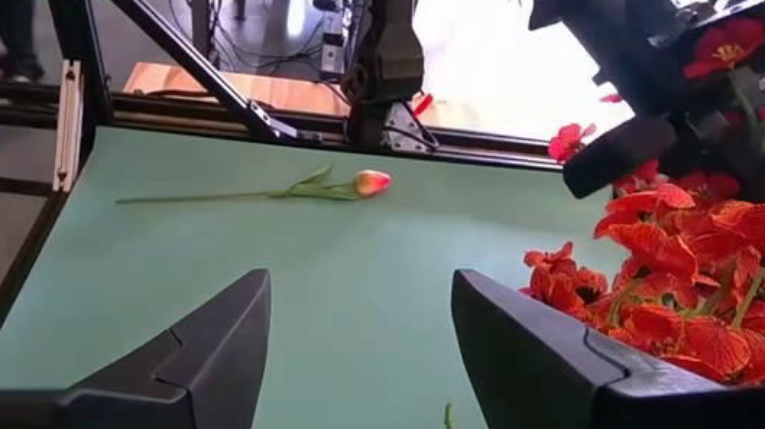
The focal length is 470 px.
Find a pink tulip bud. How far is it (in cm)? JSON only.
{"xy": [370, 181], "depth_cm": 60.7}
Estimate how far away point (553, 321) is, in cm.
7.8
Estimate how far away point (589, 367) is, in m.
0.063
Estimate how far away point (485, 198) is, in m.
0.654
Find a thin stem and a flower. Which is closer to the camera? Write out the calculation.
Thin stem: at (759, 275), depth ≈ 16.2 cm
Flower: at (731, 39), depth ≈ 26.0 cm
Comparison: 16.2 < 26.0
Closer: thin stem
